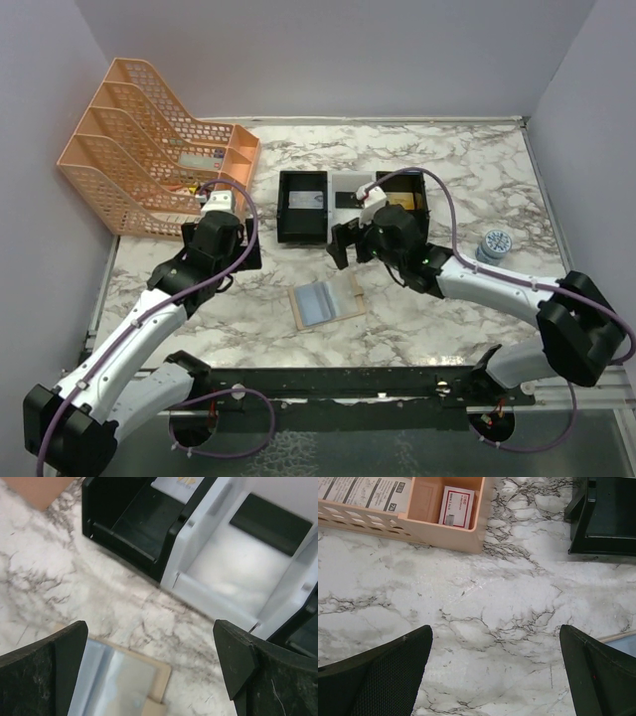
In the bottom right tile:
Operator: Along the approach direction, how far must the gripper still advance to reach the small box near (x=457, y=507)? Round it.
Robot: 18 centimetres
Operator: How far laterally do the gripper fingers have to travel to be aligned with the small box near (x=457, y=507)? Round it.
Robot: left by 5 centimetres
